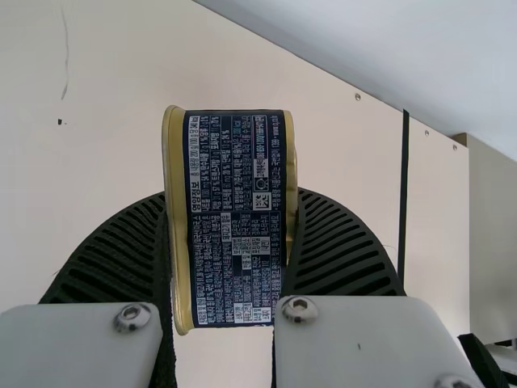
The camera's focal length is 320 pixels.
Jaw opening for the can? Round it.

The true width of the can is 5 cm.

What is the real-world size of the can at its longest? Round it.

At full length, the can measures close to 8 cm.

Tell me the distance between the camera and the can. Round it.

In camera coordinates, the can has a depth of 11 cm.

